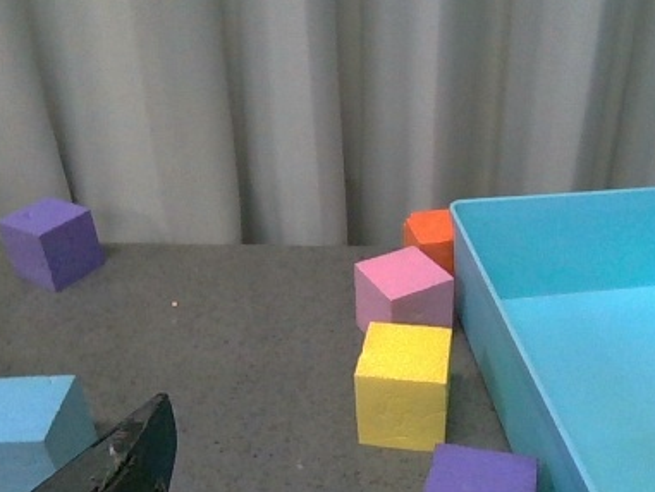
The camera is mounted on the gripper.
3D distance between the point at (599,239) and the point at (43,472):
47 centimeters.
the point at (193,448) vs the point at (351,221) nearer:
The point at (193,448).
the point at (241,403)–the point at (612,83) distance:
46 centimeters.
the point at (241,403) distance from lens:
51 centimeters.
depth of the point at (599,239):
59 centimeters.
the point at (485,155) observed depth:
71 centimeters.
